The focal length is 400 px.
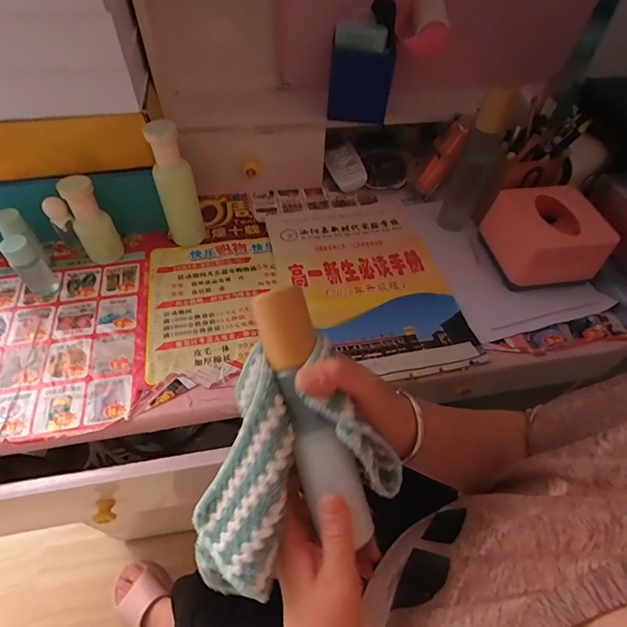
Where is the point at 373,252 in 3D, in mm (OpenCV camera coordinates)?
(82, -84, 554)

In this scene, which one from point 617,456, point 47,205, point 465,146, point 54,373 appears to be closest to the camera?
point 617,456

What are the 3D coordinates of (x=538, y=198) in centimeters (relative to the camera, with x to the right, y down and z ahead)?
(29.6, -15.2, 53.2)

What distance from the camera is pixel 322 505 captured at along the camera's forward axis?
24.9cm

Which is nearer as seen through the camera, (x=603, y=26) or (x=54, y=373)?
(x=54, y=373)

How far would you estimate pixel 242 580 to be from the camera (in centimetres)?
23.5

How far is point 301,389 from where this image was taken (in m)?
0.249

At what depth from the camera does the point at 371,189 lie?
0.646 metres

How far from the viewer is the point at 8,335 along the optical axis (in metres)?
0.444

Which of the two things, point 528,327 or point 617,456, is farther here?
point 528,327

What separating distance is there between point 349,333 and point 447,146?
13.31 inches

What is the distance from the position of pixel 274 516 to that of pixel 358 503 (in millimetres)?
59

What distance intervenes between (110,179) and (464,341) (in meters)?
0.473

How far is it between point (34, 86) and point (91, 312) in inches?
9.56

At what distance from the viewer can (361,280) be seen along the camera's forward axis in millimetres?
517

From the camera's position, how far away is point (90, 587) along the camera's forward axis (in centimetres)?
89.7

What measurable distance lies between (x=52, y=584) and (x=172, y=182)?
0.968m

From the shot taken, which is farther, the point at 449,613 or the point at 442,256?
the point at 442,256

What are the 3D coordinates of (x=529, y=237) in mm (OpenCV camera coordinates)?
(291, -102, 545)

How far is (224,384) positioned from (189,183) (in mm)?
248

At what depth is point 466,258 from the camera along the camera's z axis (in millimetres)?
554

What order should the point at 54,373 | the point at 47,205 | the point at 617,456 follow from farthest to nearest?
the point at 47,205, the point at 54,373, the point at 617,456

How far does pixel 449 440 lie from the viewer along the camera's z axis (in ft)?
1.095
